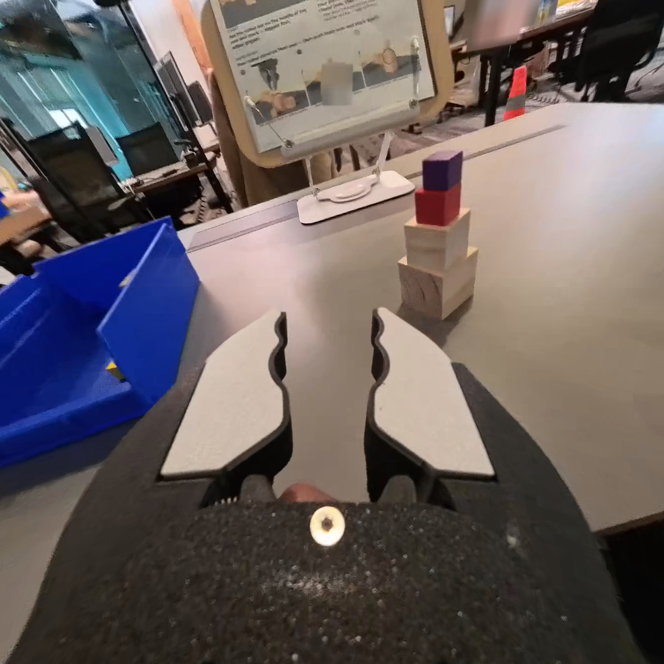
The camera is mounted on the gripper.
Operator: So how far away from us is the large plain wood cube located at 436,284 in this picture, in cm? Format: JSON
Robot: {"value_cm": 24.5}
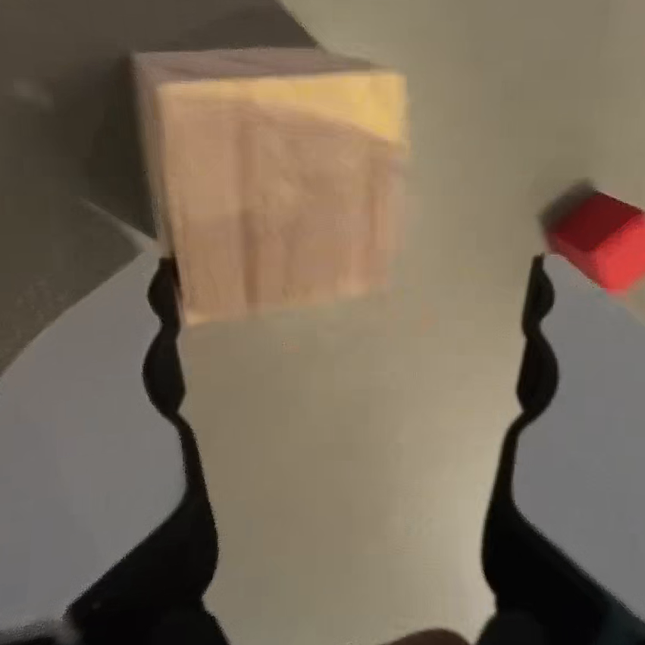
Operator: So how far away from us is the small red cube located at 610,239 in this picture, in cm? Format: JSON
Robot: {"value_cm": 20.4}
